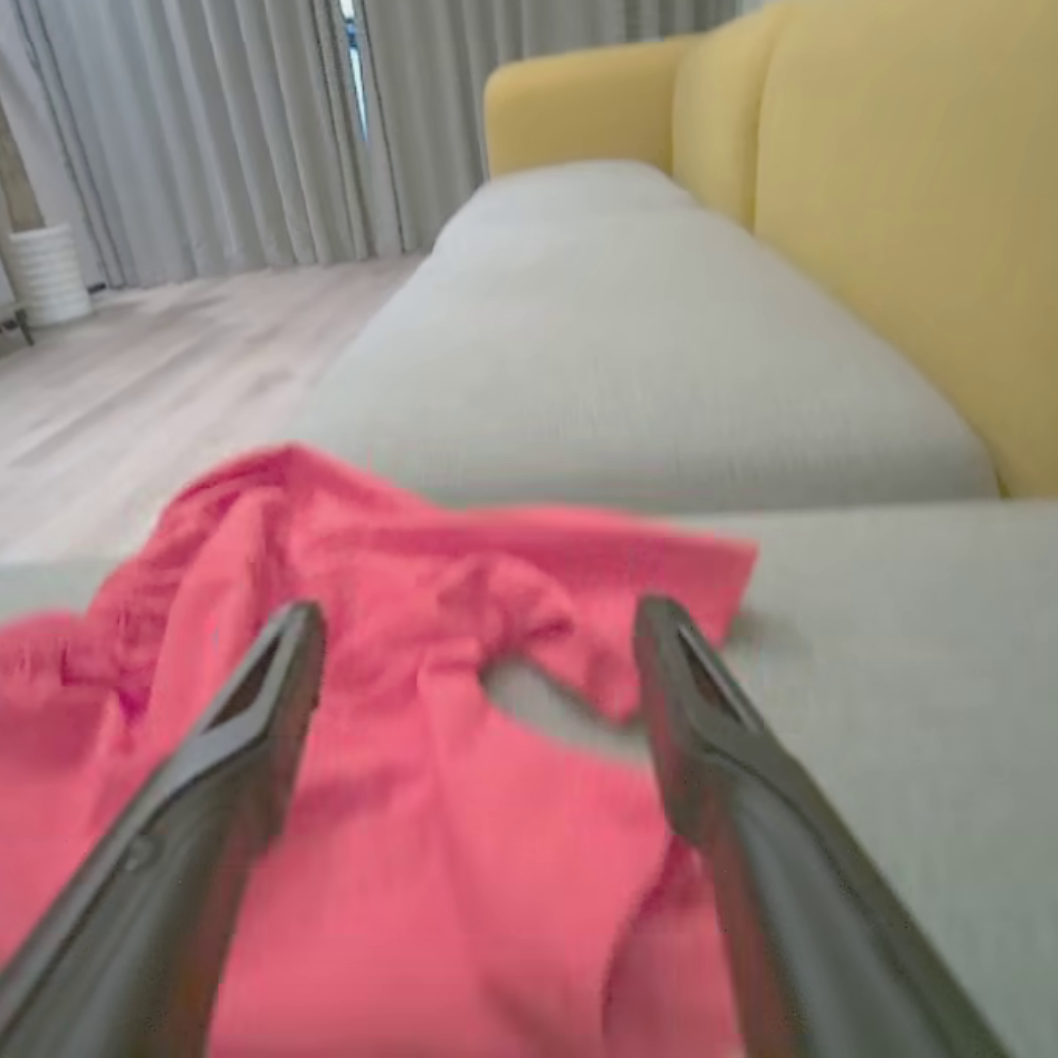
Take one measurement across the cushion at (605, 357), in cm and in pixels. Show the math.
Actual size: about 50.0 cm
Opposite edges: (348, 351), (910, 366)
Size in the image = sqrt((910 - 348)^2 + (366 - 351)^2) = 562 px
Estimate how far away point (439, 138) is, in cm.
322.3
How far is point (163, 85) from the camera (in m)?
3.220
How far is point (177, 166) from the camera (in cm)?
337.7
